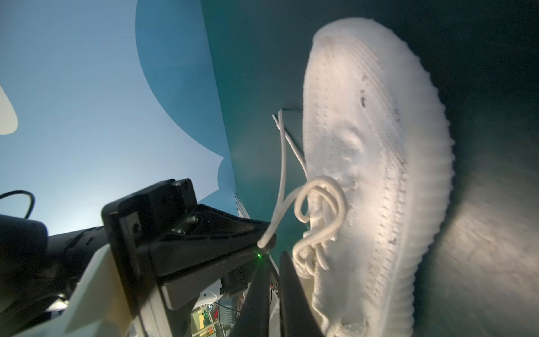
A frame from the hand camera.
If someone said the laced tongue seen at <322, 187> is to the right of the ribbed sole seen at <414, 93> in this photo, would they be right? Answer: no
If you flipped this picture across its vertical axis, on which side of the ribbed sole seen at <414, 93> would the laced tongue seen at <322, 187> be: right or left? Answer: right
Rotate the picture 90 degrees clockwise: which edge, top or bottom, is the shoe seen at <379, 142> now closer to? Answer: bottom
